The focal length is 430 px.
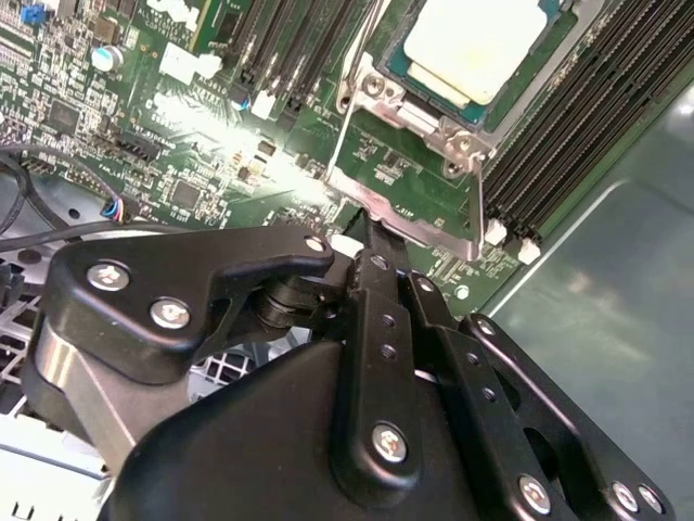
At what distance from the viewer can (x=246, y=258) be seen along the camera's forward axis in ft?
0.308

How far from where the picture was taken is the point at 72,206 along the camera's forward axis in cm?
21.8

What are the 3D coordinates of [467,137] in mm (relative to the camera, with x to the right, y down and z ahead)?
(52, -51, 182)

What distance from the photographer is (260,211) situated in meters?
0.206

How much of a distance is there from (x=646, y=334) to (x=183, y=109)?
23.4 centimetres

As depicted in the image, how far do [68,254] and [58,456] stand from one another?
15.3 cm

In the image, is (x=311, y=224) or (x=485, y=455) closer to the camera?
(x=485, y=455)

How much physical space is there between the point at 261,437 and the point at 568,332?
0.187 m

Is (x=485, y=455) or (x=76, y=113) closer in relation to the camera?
(x=485, y=455)

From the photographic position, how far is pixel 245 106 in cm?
17.4

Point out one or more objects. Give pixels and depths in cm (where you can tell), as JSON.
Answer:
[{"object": "cover", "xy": [416, 114], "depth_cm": 17.9}, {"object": "thin wire lever", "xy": [435, 234]}]

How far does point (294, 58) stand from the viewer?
16.9 cm

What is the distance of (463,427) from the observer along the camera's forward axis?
7.8 cm

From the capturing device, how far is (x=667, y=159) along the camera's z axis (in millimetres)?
173

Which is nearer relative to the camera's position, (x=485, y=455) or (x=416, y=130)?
(x=485, y=455)

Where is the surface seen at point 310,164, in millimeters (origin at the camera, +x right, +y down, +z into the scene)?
(-15, -42, 194)

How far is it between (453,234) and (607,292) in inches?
2.80

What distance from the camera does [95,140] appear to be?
18.5 cm
